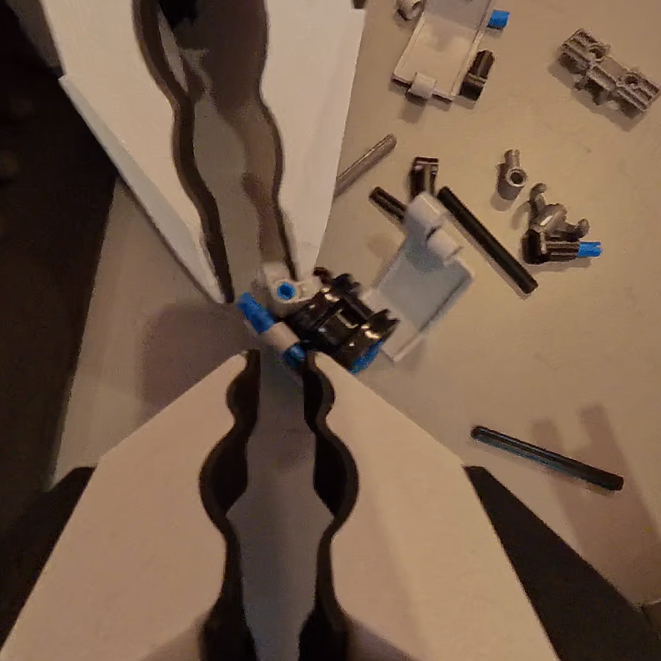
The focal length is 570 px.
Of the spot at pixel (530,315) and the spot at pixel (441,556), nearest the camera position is the spot at pixel (441,556).
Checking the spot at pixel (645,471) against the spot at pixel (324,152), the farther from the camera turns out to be the spot at pixel (645,471).
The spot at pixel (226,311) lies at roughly 19 centimeters from the camera.
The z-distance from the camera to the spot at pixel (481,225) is 21 centimeters.
